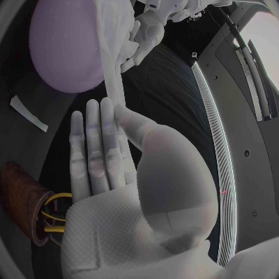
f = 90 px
Figure out whether pixel (203,90) or pixel (175,48) is nearer the camera.

pixel (203,90)

Figure out whether pixel (182,39) or pixel (158,83) is nearer the camera.

pixel (158,83)

Figure out whether pixel (179,42) or pixel (155,113) is nearer the camera.

pixel (155,113)

